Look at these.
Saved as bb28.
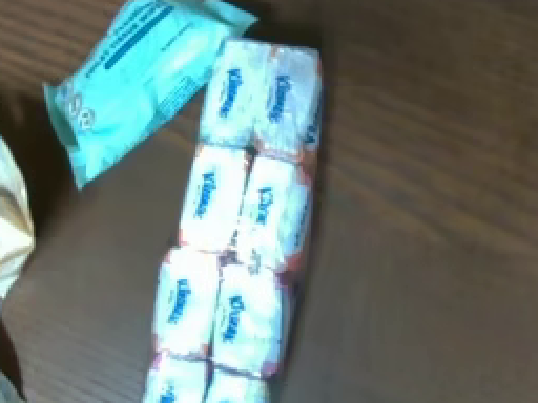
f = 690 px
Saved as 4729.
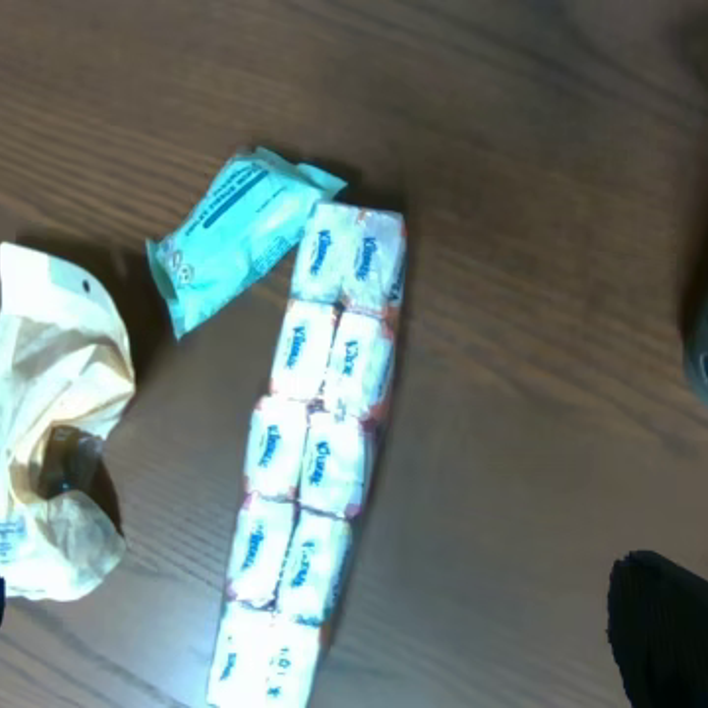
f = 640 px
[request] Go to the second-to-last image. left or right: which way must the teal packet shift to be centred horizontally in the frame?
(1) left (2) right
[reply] 2
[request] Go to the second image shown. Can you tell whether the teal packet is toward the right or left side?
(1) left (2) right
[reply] 1
